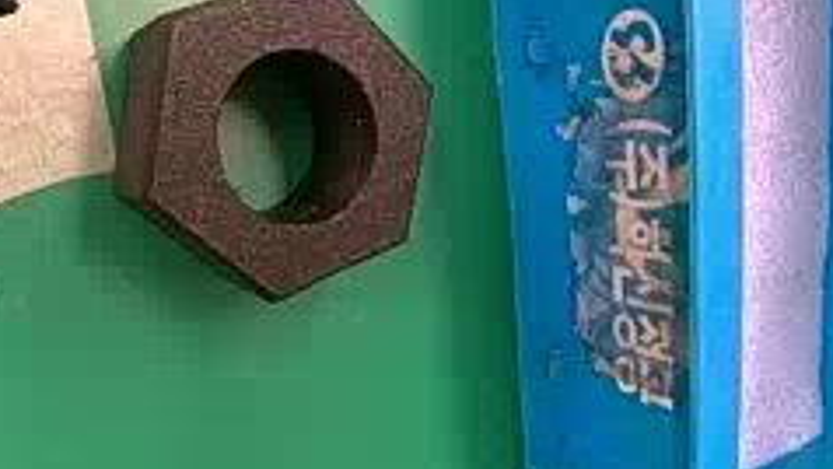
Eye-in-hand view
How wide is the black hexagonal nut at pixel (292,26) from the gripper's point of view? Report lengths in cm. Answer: 9.3
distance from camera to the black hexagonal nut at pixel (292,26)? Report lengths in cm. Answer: 21.5
